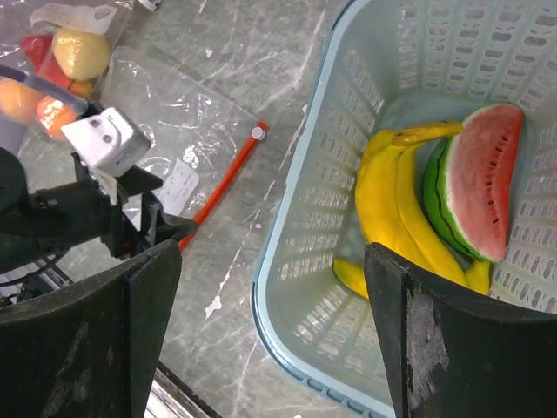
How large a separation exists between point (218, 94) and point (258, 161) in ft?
0.384

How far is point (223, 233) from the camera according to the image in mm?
469

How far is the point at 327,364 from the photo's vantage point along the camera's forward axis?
0.243 meters

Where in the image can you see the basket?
(296,226)

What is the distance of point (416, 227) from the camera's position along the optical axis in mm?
340

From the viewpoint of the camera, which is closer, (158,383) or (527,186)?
(527,186)

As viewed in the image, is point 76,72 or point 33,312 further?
point 76,72

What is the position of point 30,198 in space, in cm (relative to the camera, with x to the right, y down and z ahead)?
(-20.2, -0.6, 26.8)

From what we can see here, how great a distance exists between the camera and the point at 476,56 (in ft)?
0.914

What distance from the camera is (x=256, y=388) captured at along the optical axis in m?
0.443

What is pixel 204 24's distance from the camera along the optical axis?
0.492m

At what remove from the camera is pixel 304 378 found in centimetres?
24.1

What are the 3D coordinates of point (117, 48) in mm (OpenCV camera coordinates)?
(-275, -259, 554)

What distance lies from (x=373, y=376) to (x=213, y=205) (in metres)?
0.307

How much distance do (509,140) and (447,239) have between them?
11.0cm

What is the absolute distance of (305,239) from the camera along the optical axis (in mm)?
301

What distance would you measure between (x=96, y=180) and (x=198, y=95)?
0.776 ft

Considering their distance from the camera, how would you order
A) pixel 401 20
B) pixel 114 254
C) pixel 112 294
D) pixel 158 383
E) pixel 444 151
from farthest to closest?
1. pixel 158 383
2. pixel 114 254
3. pixel 444 151
4. pixel 401 20
5. pixel 112 294
